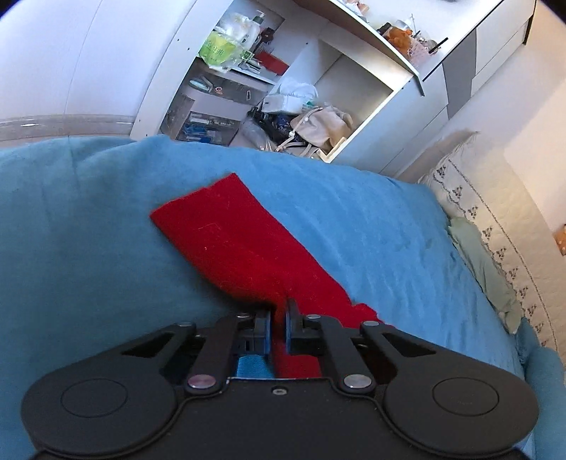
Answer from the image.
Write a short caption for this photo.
A gripper over a piece of red fabric on a blue-covered surface.
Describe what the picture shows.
A black gripper reaches over a crumpled red cloth lying on a blue covering, with a white shelving unit full of assorted items and a patterned cushion or fabric in the background.
Quick one: the blue bedspread seen at (88,247) nearer the lens than the point seen at (230,241)?
yes
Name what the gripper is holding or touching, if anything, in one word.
Cloth
Tell me which of the spot at pixel (125,98) and the spot at pixel (499,253) sits nearer to the lens.
the spot at pixel (125,98)
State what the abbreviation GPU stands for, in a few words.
Graphics processing unit
Where along the depth axis is the spot at pixel (323,118), counting from the camera? In millimeters, please. No need to be exact.
738 millimetres
